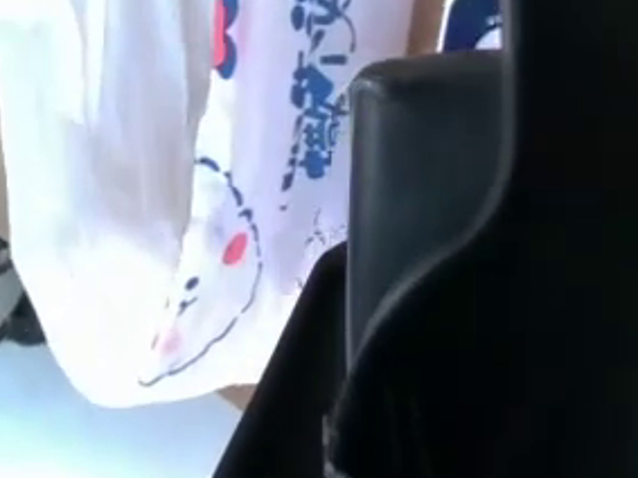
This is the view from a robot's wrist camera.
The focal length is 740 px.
> Estimate, in the real 3D scene, the distance from the spot at <199, 269> to the spot at <235, 312>. Report lengths in centimetres.
Close to 3.1cm.
> Estimate, in the real 3D scene, the distance from the spot at <267, 14> to the spot at <206, 456>. Report lengths in centimetres.
Close to 142.7cm.
> Estimate, in the real 3D scene, the distance from the spot at <12, 445> to the spot at <12, 409>. Report lengths in centimetres.
Close to 10.2cm.
